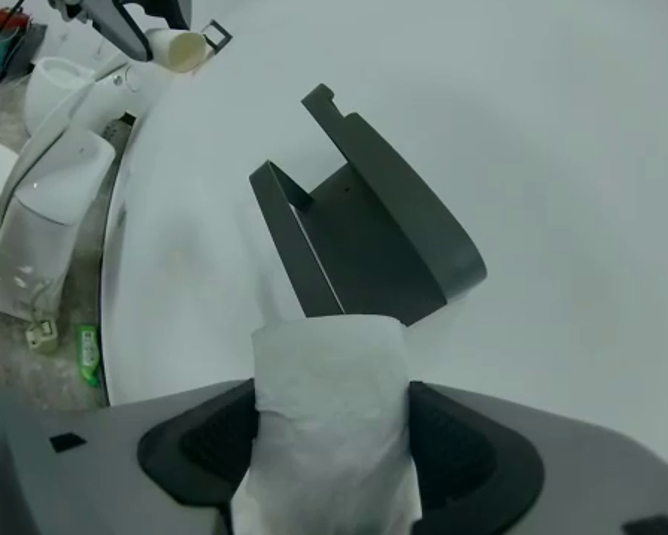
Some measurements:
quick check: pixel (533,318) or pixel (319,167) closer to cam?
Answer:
Pixel (533,318)
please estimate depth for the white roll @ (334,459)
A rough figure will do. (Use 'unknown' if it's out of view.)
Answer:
6 cm
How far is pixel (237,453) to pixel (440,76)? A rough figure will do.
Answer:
35 cm
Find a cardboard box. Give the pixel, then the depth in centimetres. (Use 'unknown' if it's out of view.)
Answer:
unknown
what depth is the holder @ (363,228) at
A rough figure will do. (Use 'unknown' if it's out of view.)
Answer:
21 cm
